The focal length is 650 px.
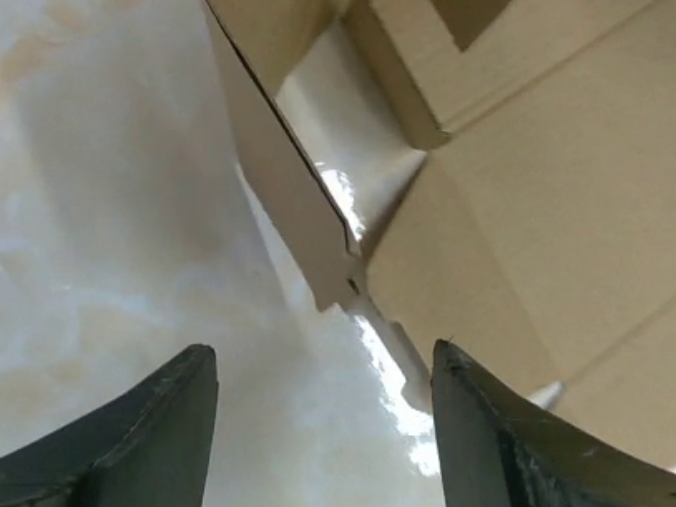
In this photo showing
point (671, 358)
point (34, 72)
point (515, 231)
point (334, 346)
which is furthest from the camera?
point (671, 358)

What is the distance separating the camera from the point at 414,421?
20.0 cm

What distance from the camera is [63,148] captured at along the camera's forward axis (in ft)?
0.549

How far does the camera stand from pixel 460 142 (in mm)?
207

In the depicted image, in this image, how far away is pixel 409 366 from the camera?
199 millimetres

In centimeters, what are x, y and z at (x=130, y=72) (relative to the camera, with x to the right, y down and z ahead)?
(-5.6, -4.9, 17.4)

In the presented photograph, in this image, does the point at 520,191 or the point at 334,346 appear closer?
the point at 334,346

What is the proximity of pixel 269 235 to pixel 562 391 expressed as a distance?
0.368 feet

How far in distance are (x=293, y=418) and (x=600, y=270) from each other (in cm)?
11.7

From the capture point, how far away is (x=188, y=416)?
11.6 cm

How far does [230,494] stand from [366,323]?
0.206ft

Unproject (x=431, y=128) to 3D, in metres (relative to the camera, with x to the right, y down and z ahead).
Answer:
(0.029, -0.038, 0.203)

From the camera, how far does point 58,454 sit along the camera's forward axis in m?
0.082

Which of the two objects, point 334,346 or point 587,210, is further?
point 587,210

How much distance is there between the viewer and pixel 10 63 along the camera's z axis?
16.4cm

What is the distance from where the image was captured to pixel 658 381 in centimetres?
23.2

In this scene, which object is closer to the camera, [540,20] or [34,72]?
[34,72]

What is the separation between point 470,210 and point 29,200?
12.9 centimetres

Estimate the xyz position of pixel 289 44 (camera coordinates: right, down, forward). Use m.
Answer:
(-0.013, -0.056, 0.175)

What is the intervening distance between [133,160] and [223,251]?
34 millimetres

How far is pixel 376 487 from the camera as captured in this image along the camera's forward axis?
195 millimetres

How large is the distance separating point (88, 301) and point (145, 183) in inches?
1.37

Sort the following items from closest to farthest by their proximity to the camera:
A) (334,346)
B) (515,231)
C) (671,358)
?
(334,346) < (515,231) < (671,358)
